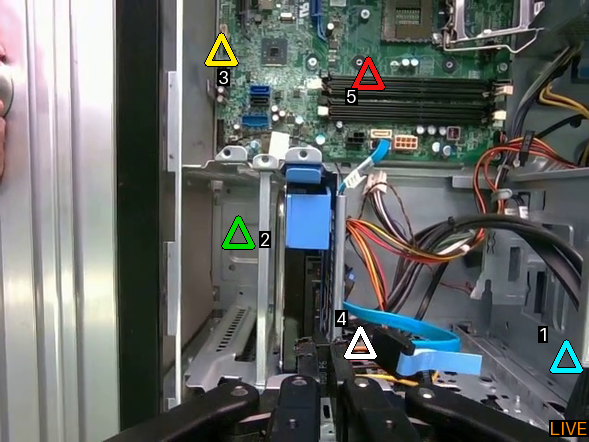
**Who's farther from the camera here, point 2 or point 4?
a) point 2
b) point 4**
a

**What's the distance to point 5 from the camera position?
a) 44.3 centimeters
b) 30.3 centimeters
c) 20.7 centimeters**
b

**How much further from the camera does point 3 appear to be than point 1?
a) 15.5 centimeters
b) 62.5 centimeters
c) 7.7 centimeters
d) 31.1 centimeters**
c

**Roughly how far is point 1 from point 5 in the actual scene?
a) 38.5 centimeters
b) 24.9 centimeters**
b

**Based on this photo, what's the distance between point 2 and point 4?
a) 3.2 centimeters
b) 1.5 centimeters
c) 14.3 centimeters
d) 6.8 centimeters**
c

